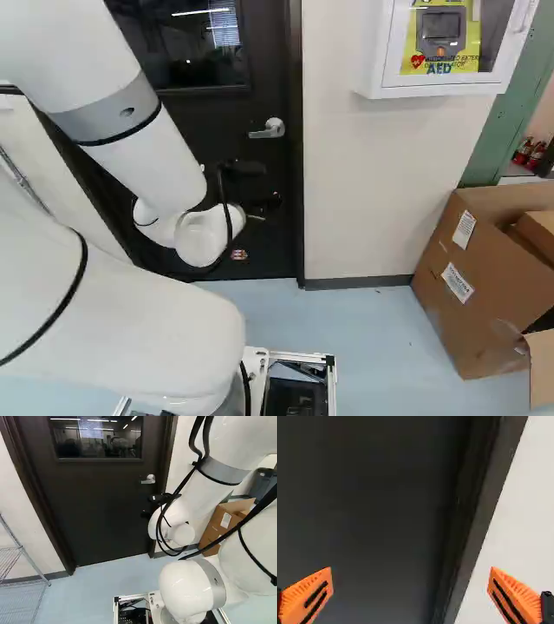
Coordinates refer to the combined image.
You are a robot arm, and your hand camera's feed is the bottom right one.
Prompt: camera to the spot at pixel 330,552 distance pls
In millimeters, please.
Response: That's 507 millimeters.

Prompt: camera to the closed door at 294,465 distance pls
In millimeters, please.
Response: That's 367 millimeters.

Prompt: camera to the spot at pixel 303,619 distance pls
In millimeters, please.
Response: That's 135 millimeters.

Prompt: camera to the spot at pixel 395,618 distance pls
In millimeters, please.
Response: That's 749 millimeters.

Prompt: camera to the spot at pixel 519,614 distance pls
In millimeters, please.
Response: That's 134 millimeters.

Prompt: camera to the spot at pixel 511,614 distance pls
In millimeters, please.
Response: That's 144 millimeters.

